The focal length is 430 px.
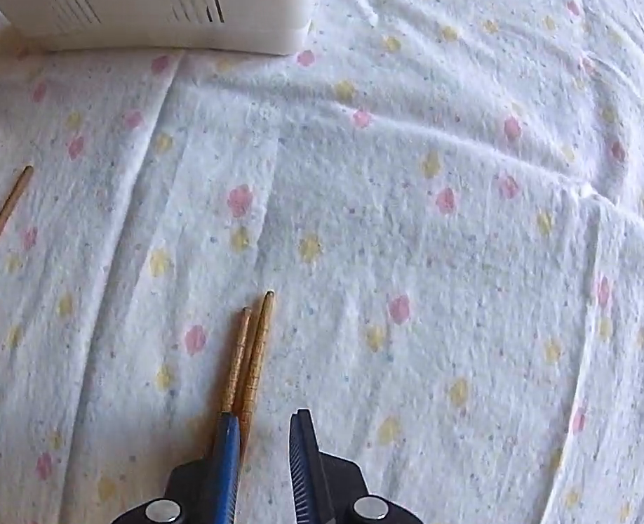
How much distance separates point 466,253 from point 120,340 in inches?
4.88

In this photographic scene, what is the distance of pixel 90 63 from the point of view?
0.529 feet

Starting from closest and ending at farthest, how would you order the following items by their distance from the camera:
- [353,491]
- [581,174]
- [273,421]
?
[353,491] → [273,421] → [581,174]

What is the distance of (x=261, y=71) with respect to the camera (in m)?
0.160

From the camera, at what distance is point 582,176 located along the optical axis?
0.156m

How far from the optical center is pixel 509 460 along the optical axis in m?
0.131

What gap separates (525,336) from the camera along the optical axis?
0.141 m

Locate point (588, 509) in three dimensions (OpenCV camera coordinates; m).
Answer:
(0.111, 0.090, 0.127)

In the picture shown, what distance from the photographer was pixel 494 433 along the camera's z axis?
133 millimetres

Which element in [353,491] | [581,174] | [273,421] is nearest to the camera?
[353,491]

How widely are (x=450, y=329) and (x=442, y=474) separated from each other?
49 mm

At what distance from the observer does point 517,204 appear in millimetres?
151

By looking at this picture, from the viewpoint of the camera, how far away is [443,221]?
0.487ft

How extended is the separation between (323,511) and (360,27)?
0.178 meters

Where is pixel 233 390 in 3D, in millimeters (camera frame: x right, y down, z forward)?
(-28, 41, 132)

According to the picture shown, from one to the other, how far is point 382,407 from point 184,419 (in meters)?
0.066

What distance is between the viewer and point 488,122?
15.9cm

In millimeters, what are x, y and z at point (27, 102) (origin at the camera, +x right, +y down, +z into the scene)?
(-131, -80, 157)

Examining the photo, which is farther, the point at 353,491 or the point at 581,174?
the point at 581,174

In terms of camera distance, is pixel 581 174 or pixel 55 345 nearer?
pixel 55 345

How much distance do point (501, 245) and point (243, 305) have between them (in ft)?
0.309

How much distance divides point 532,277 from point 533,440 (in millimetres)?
58

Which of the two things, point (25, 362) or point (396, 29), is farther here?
point (396, 29)
